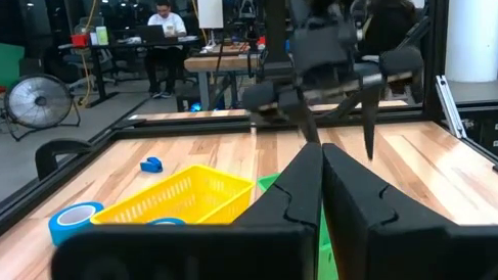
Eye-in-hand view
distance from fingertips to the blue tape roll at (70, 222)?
approx. 42.8 cm
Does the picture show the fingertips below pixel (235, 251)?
no
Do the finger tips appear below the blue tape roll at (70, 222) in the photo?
no
